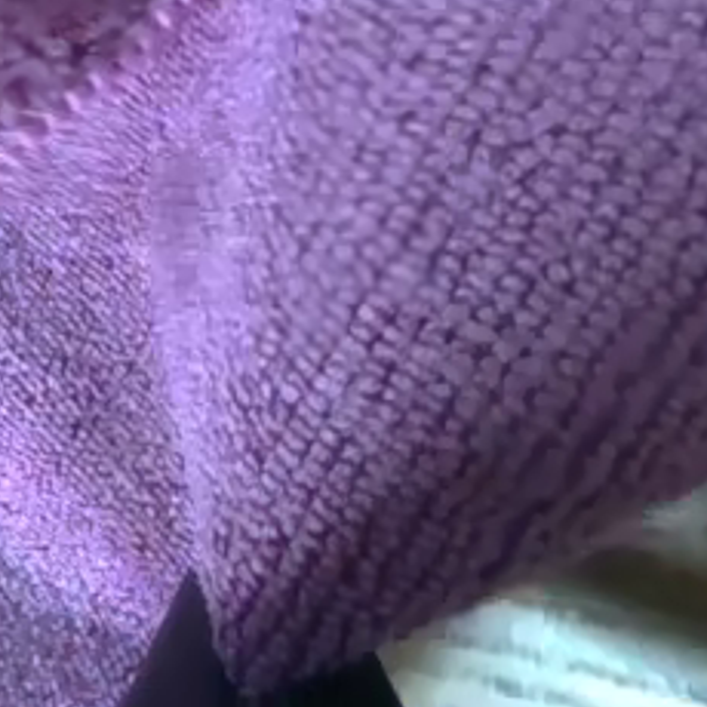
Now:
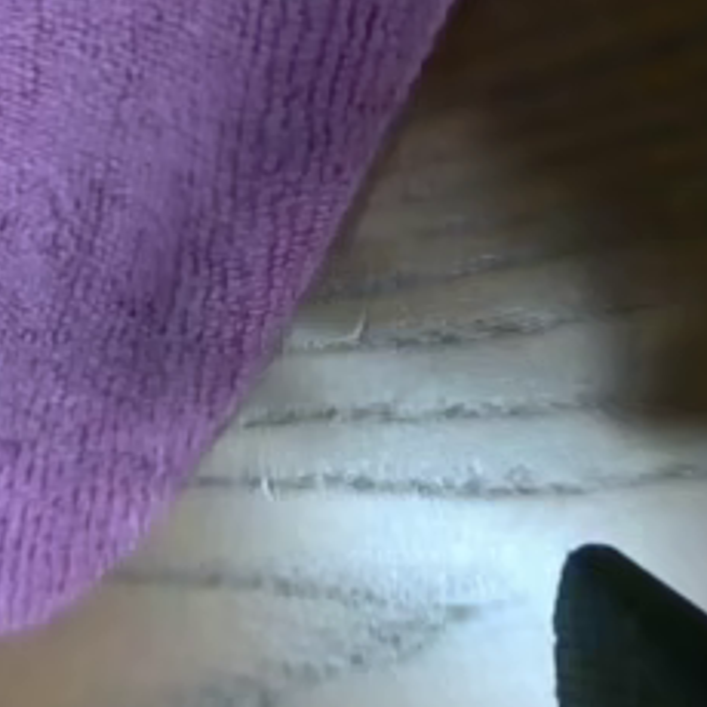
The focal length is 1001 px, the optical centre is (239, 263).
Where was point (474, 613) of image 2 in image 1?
out of view
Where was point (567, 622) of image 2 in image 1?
on the gripper
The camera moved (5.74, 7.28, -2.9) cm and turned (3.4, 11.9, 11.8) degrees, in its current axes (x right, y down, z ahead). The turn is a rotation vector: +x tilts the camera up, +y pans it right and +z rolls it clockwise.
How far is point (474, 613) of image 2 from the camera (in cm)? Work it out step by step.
Match in image 1: out of view, so can't triangulate
Depth ~ 12.0 cm
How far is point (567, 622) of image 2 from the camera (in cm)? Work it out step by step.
Match in image 1: it moves with the camera, so can't triangulate
Depth ~ 9.4 cm
